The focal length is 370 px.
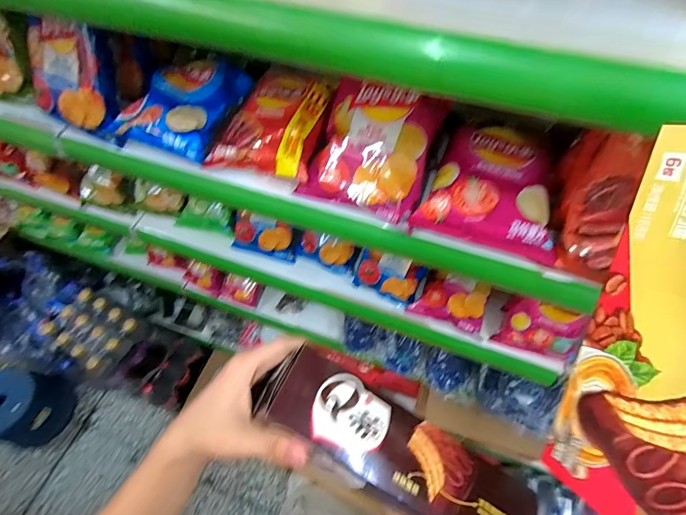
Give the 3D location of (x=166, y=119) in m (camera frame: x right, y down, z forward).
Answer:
(-0.240, -0.188, 0.494)

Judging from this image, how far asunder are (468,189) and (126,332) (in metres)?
0.967

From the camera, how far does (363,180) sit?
460 mm

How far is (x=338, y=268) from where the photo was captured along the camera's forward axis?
0.726 meters

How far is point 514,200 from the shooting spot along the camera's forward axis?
0.428 m

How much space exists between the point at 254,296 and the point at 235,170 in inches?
22.18

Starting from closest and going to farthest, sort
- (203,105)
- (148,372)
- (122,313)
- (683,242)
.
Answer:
1. (683,242)
2. (203,105)
3. (122,313)
4. (148,372)

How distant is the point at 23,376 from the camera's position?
1208 millimetres

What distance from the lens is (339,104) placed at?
475mm

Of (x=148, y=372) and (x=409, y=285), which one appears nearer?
(x=409, y=285)

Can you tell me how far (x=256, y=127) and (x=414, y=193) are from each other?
0.229m

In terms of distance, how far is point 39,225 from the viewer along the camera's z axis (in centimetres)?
111.9

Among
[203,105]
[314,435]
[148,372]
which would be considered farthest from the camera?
[148,372]

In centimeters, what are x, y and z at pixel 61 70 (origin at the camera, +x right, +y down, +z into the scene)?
(-39.1, -26.0, 49.9)

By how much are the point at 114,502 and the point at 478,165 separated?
49.6 centimetres

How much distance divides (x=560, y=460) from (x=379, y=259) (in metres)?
0.447

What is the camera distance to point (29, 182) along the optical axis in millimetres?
822

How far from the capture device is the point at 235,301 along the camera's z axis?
1053 mm

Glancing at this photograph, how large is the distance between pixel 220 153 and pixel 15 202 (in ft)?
3.118

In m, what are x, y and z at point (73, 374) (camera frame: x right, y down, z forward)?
(-0.922, 0.402, 1.222)

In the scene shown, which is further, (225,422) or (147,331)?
(147,331)

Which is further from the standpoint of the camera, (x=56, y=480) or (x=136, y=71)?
(x=56, y=480)

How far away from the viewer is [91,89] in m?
0.513
